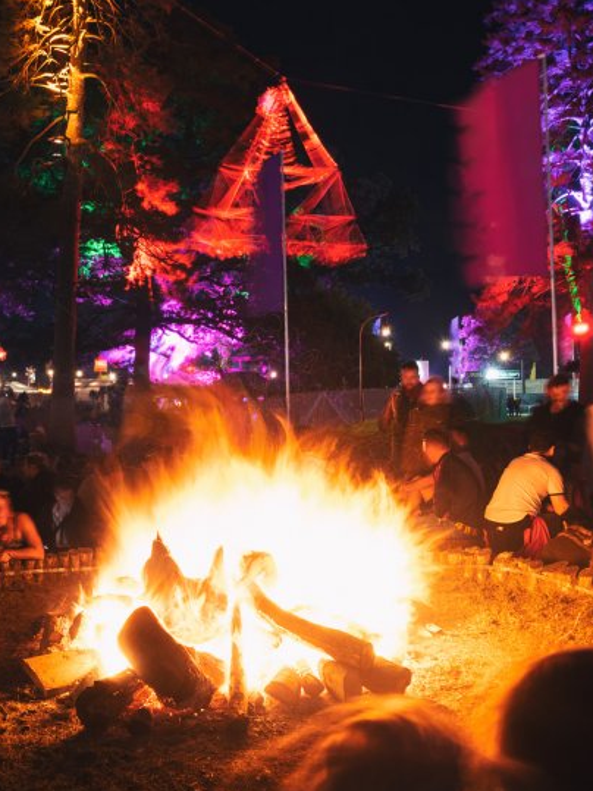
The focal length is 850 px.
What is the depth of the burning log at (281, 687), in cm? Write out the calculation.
Opposite edges: (264, 688), (302, 688)
Actual span: about 22.5 cm
Span in pixels = 302 - 264 = 38 px
Depth = focal length * actual span / span in pixels = 850 * 22.5 / 38 = 503.3 cm
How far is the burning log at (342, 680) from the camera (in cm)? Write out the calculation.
Opposite edges: (321, 680), (360, 680)
Actual span: about 22.5 cm
Span in pixels = 360 - 321 = 39 px
Depth = focal length * actual span / span in pixels = 850 * 22.5 / 39 = 490.4 cm
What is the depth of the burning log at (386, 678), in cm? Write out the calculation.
Opposite edges: (361, 676), (412, 676)
Actual span: about 28.4 cm
Span in pixels = 412 - 361 = 51 px
Depth = focal length * actual span / span in pixels = 850 * 28.4 / 51 = 473.3 cm
